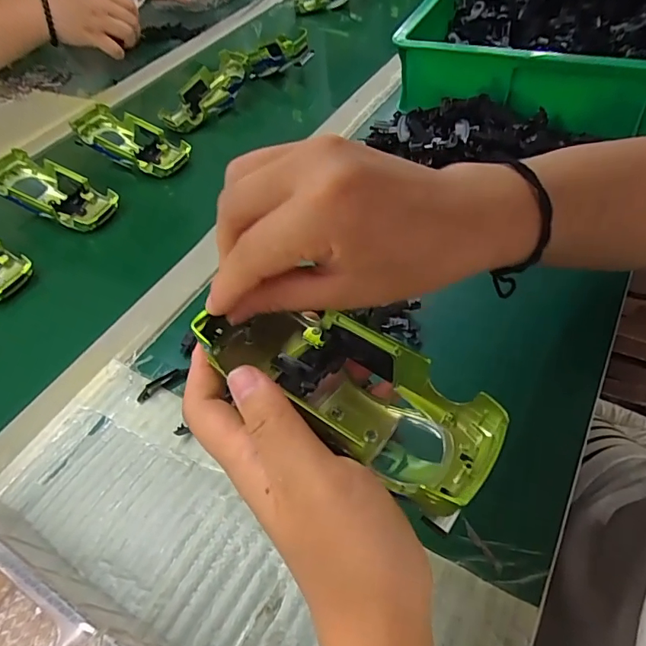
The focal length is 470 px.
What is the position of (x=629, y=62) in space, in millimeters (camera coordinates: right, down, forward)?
(257, -217, 400)

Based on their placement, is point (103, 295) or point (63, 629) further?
point (103, 295)

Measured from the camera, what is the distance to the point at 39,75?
0.721 metres

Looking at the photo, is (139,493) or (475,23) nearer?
(139,493)

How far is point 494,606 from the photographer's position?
230 millimetres

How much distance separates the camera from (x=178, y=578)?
0.249m

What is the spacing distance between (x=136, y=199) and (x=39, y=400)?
0.256 meters

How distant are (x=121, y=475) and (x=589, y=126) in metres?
0.502

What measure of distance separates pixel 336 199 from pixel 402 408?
0.335ft

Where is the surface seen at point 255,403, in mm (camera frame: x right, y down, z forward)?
(-24, 29, 171)

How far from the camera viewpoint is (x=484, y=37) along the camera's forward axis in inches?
21.71

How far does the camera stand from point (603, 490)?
420 millimetres

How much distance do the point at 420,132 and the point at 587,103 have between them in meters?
0.153

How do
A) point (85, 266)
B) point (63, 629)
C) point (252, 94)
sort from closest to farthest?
point (63, 629)
point (85, 266)
point (252, 94)

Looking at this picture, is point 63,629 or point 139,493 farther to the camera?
point 139,493

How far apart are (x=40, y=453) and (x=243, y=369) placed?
0.696 feet

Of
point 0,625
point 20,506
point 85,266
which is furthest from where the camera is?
point 85,266

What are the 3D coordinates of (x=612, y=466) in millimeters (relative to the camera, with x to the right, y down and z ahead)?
(281, 140, 453)

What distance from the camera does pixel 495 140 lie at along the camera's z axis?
42.7 centimetres

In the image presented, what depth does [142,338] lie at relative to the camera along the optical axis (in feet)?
1.202

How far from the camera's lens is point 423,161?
17.65 inches

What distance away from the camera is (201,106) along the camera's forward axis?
0.584 meters
